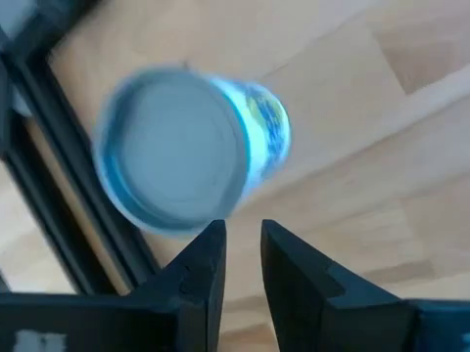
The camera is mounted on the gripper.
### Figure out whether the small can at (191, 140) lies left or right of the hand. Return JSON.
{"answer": "left"}

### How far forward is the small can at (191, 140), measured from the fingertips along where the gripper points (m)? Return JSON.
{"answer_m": 0.019}

